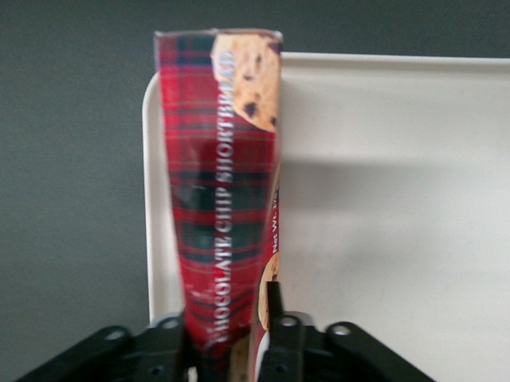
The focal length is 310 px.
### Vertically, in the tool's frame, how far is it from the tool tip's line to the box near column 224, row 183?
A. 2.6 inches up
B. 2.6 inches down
A

